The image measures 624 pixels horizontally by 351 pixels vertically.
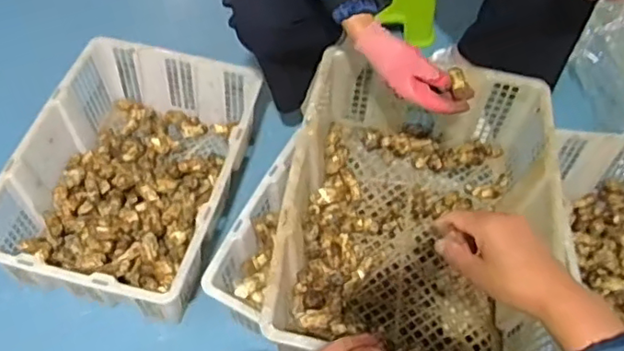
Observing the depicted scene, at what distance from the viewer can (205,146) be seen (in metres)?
1.242

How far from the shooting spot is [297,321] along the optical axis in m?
0.840

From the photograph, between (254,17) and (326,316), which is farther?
(254,17)

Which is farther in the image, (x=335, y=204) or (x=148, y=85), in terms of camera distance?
(x=148, y=85)

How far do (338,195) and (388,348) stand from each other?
253 millimetres

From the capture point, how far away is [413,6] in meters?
1.369

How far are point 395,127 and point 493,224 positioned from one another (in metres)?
0.524

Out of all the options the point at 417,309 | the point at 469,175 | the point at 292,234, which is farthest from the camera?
the point at 469,175

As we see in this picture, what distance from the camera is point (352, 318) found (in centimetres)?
84.8

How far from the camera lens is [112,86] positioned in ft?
4.178

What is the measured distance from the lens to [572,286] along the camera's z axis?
492 millimetres

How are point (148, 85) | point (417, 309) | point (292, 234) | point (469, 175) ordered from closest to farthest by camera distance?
point (292, 234) → point (417, 309) → point (469, 175) → point (148, 85)

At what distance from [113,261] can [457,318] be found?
1.900ft

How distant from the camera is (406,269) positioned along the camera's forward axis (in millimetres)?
935

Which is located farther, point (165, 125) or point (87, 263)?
point (165, 125)

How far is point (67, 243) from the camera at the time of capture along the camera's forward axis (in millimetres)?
1097

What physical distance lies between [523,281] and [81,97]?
0.978 m

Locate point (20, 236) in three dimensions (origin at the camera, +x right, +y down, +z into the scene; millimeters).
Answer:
(-533, 111, 1089)

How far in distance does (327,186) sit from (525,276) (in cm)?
51.1

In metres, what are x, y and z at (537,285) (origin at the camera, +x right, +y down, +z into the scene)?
(0.186, 0.090, 0.497)

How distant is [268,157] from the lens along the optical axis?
49.91 inches

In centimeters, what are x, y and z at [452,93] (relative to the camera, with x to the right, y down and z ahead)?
(19.2, -11.2, 81.6)

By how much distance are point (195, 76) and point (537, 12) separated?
651mm
